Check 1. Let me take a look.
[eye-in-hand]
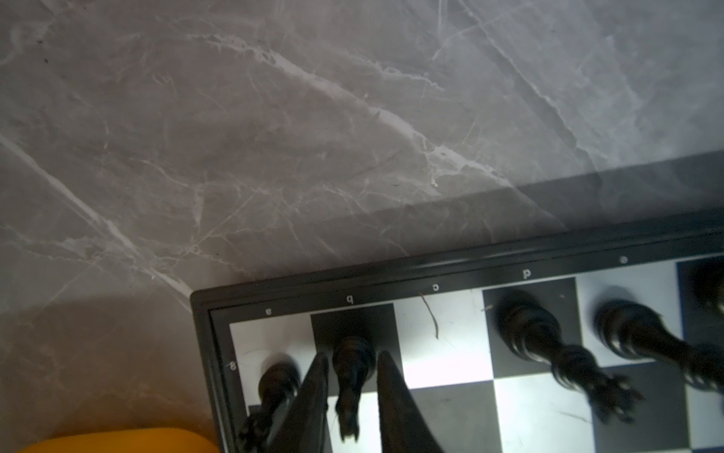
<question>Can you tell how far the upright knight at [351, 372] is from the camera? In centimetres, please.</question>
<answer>9.0</answer>
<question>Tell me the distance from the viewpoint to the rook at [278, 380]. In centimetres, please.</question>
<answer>10.4</answer>
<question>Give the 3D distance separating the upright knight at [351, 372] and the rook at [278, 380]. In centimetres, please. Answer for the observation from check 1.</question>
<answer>3.5</answer>
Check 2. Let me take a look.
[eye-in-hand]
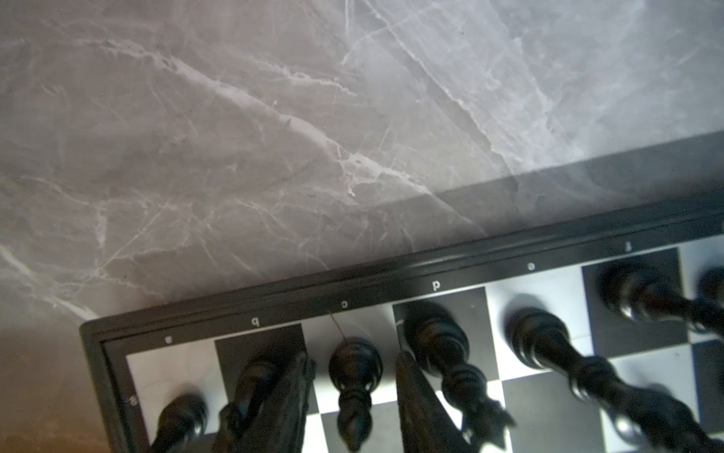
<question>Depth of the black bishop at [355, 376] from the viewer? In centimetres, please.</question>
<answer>8.7</answer>
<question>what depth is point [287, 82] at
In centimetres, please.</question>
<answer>11.2</answer>
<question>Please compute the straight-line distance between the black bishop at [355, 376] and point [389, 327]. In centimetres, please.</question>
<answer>2.1</answer>
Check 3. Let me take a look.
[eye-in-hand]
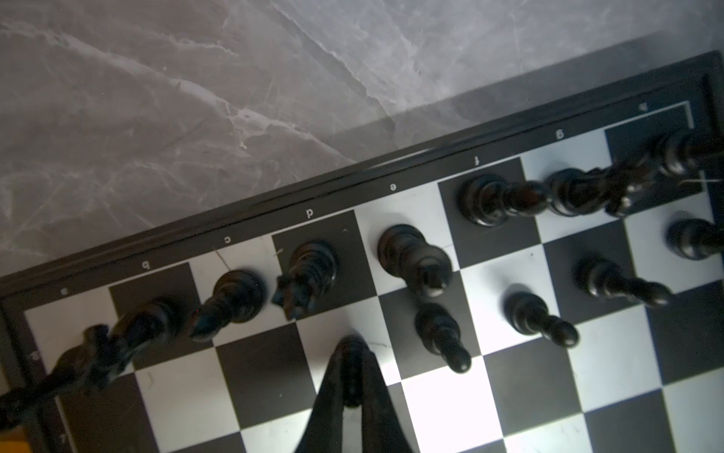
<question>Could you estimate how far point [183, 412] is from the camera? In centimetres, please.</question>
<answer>10.8</answer>
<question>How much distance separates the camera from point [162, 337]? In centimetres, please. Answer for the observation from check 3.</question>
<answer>10.0</answer>
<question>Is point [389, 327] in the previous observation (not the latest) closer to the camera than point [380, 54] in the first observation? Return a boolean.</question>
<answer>true</answer>
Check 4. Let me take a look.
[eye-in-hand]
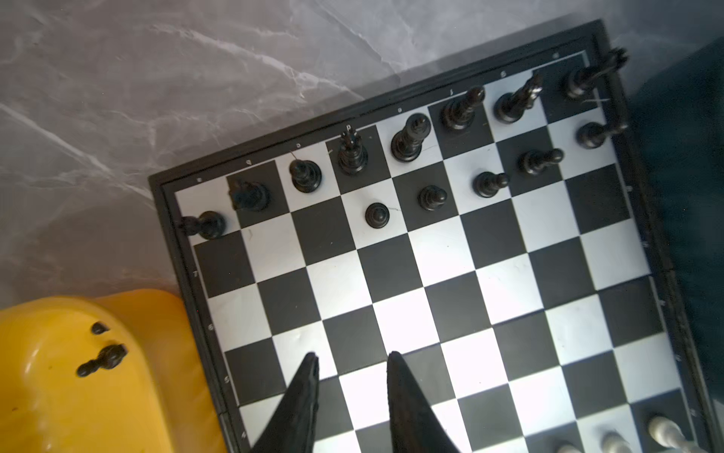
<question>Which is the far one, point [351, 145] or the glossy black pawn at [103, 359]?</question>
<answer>glossy black pawn at [103, 359]</answer>
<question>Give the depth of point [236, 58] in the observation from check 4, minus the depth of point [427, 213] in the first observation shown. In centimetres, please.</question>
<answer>7.2</answer>
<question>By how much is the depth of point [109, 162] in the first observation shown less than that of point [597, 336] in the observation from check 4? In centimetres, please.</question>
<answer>3.4</answer>
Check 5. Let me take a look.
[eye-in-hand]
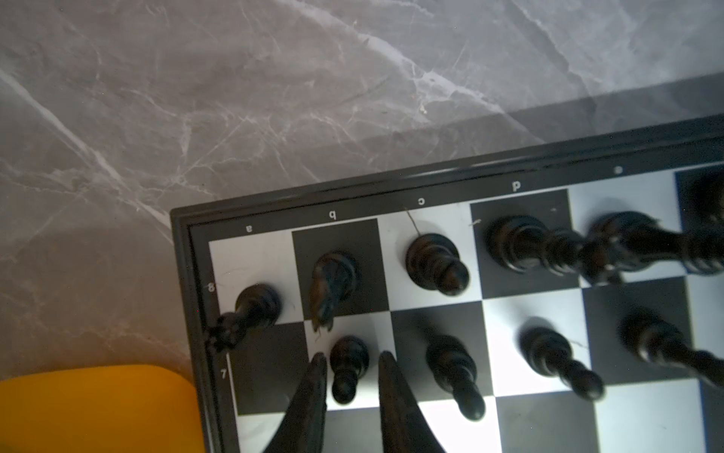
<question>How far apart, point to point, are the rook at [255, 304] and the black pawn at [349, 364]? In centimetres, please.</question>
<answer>4.0</answer>
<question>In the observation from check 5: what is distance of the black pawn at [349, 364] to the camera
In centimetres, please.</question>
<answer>9.3</answer>
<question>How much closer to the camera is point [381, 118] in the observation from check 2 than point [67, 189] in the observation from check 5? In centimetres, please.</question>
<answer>2.4</answer>
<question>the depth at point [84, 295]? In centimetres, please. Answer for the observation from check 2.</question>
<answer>12.2</answer>
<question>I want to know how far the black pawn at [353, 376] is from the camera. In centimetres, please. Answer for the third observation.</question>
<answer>8.6</answer>
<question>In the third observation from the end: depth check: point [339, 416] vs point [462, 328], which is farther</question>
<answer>point [462, 328]</answer>
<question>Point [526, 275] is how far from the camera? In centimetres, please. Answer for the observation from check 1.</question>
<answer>10.0</answer>
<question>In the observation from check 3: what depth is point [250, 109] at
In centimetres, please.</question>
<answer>12.3</answer>
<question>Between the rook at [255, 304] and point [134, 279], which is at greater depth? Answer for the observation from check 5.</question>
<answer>point [134, 279]</answer>
